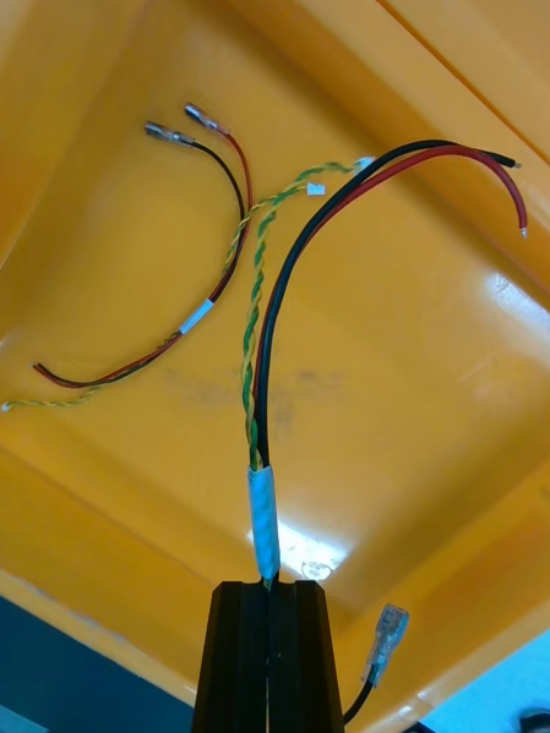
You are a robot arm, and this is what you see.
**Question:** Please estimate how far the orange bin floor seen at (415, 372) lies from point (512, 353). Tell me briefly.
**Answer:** About 2.0 in apart.

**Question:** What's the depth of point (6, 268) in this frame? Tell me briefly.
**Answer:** Close to 9.8 in.

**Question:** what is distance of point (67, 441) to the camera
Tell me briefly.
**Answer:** Looks like 11.2 in.

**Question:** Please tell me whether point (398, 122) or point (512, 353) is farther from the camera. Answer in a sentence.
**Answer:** My answer is point (512, 353).

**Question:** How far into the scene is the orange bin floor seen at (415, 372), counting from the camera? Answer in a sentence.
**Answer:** The orange bin floor seen at (415, 372) sits about 10.1 in away.

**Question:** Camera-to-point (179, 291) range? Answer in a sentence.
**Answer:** The depth is 9.7 in.

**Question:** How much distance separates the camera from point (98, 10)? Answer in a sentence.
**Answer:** That's 7.1 in.

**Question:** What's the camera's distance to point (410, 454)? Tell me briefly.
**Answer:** Depth: 10.8 in.

